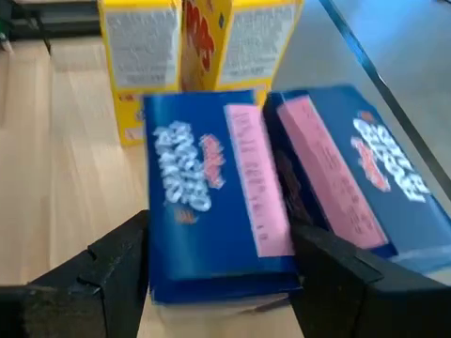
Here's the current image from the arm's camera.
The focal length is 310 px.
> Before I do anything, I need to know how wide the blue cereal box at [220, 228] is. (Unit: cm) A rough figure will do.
It measures about 4 centimetres.
